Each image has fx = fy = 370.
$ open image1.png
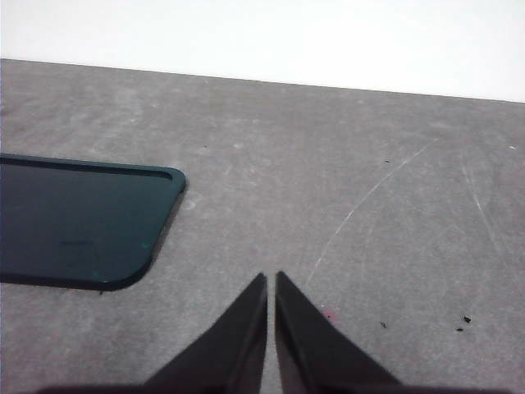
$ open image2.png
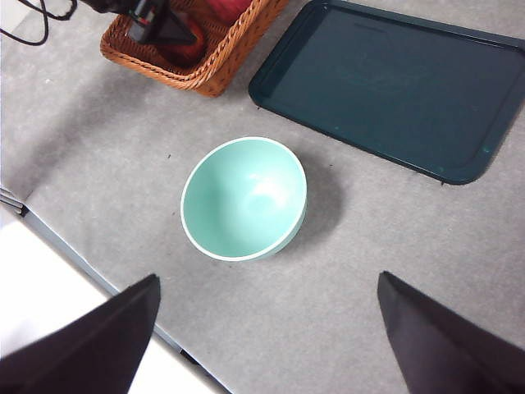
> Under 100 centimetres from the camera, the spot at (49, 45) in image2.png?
Yes.
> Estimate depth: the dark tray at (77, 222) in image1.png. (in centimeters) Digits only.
31.3
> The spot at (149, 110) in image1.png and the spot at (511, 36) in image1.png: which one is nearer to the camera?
spot at (149, 110) in image1.png
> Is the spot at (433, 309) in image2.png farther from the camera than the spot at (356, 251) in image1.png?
No.
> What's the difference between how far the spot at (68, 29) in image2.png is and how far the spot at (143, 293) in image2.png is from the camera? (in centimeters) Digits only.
51.6
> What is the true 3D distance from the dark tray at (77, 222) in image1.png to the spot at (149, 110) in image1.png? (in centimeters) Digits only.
26.4
